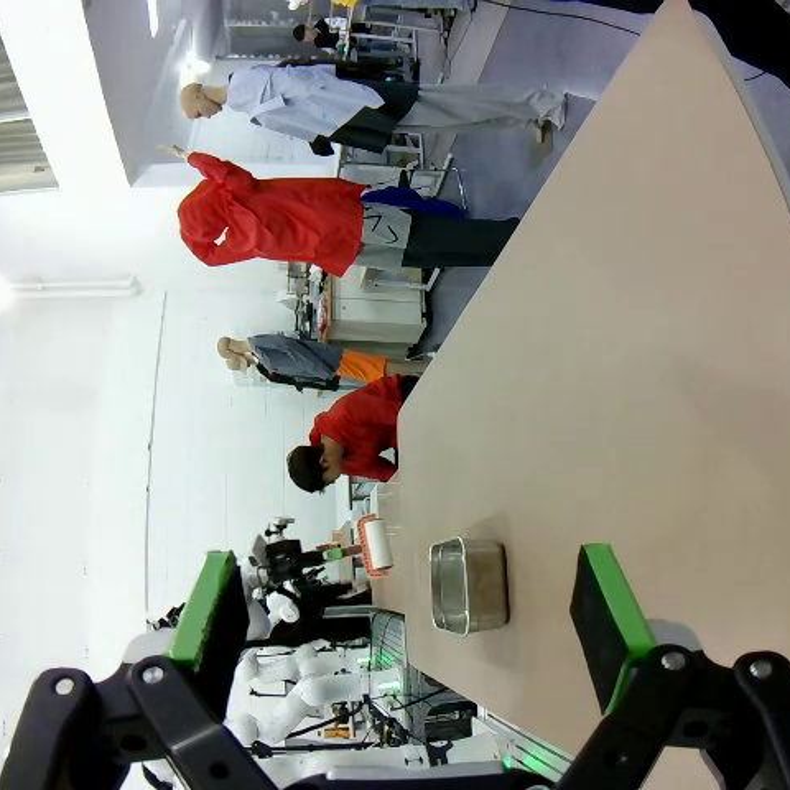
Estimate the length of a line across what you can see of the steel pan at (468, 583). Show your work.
Real size ≈ 11.8 cm
Edges: (466, 536), (471, 632)
Size in pixels = √((471 - 466)² + (632 - 536)²) = 96 px
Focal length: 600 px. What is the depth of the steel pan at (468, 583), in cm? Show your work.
Depth = focal length · real size / size in pixels = 600 · 11.8 / 96 = 73.8 cm
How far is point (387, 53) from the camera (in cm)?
454.8
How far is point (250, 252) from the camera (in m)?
2.665
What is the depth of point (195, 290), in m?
5.225
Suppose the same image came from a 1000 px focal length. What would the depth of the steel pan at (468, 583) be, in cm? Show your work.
Depth = focal length · real size / size in pixels = 1000 · 11.8 / 96 = 122.9 cm
